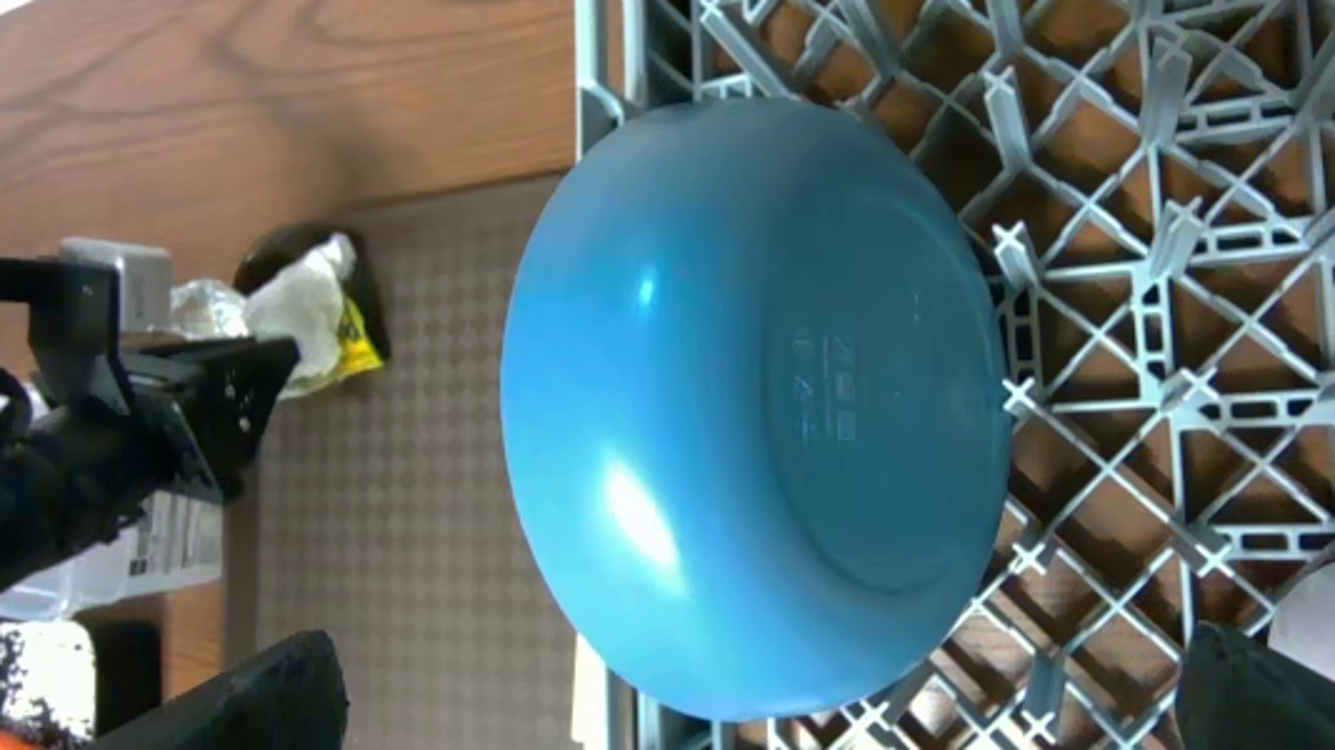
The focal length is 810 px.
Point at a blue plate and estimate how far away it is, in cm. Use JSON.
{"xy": [756, 421], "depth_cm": 19.5}
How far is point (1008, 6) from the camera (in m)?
0.313
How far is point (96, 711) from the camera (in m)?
0.523
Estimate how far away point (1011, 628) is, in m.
0.340
